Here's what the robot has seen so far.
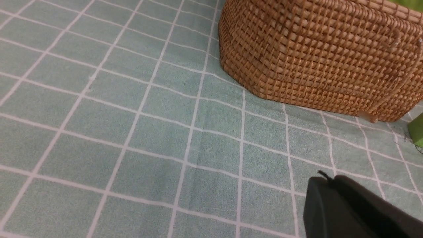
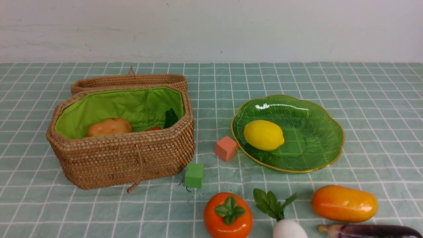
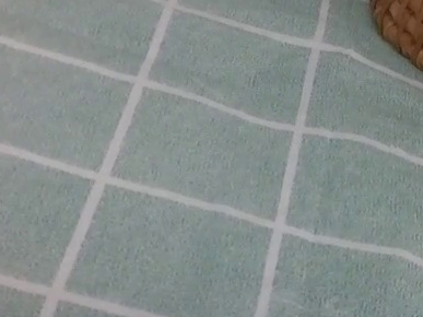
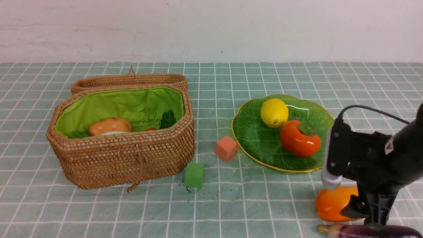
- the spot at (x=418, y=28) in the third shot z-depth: 13 inches
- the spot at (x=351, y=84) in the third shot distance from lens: 13 inches
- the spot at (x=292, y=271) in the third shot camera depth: 10 inches
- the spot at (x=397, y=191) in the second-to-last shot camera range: 11 inches
